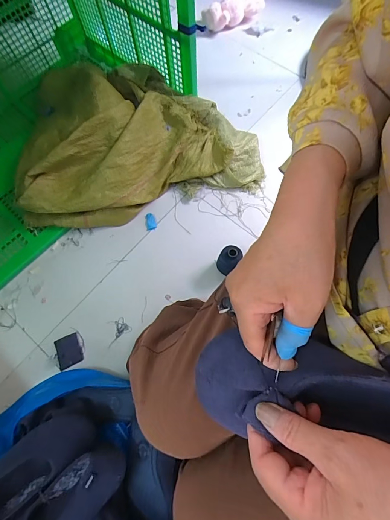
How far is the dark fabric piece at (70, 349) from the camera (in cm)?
75.5
